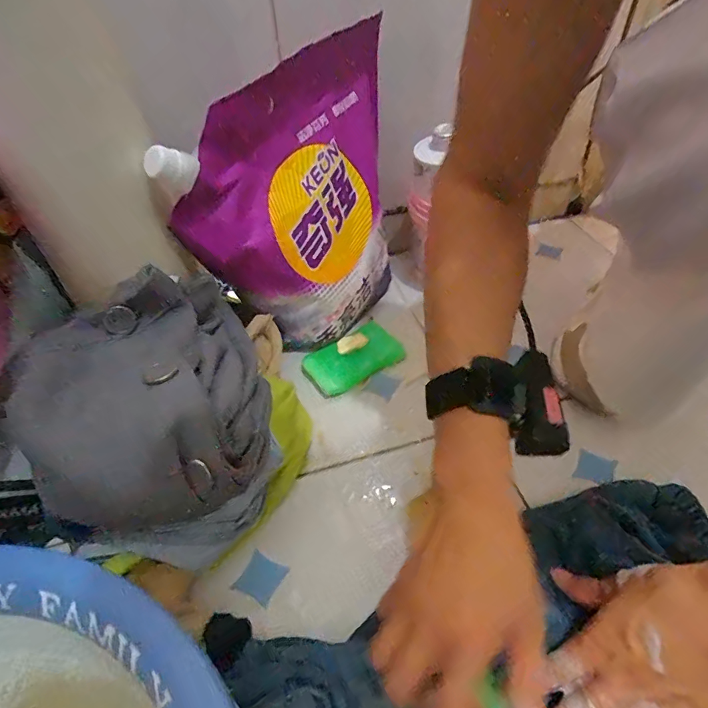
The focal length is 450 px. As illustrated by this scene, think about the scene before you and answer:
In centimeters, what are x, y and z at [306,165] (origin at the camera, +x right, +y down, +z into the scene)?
(-4.3, -17.3, 41.4)

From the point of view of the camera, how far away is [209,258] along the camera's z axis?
391mm

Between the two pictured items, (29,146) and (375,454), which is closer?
(29,146)

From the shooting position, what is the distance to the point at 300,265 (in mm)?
423

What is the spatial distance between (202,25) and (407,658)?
1.374 ft

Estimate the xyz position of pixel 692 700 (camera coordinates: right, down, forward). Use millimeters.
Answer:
(184, 189, 245)

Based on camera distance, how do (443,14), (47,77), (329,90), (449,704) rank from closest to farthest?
(47,77), (449,704), (329,90), (443,14)

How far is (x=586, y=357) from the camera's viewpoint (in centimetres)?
43.5

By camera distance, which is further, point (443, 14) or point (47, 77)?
point (443, 14)

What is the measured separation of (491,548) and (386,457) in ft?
0.531

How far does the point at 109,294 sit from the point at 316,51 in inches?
9.82

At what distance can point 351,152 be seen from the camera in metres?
0.445

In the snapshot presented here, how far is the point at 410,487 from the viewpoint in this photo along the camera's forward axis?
0.400 m

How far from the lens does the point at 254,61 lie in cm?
40.0

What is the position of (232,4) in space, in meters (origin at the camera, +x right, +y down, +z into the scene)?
(-0.090, -0.258, 0.333)

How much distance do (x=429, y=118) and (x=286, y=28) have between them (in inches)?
7.78

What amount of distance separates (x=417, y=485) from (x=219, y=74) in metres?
0.381

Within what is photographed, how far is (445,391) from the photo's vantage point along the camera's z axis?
290mm

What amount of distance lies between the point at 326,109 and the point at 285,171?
0.227 feet

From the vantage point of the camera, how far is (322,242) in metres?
0.438

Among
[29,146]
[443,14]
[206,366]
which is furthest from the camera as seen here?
[443,14]

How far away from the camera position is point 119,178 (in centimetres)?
32.6
